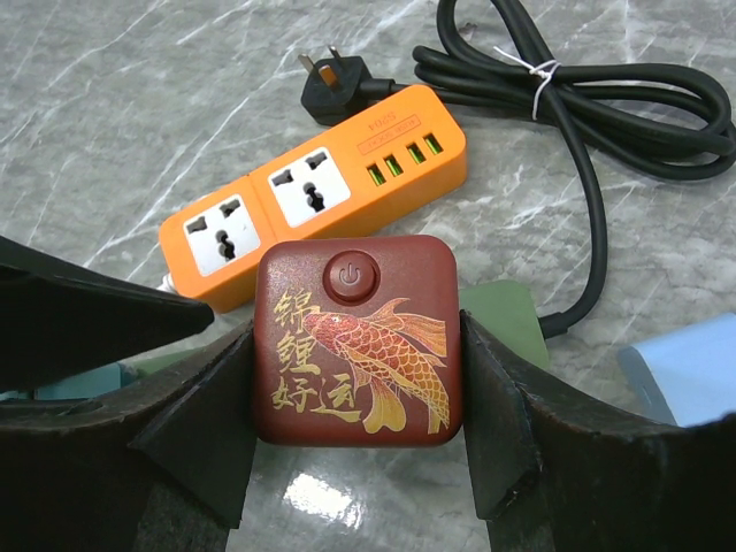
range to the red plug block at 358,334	4.7 in
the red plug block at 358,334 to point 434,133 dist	5.3 in
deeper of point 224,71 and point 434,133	Point 224,71
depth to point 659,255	8.5 in
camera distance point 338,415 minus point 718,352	-2.5 in
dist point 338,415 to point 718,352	6.2 in
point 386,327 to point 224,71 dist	9.8 in
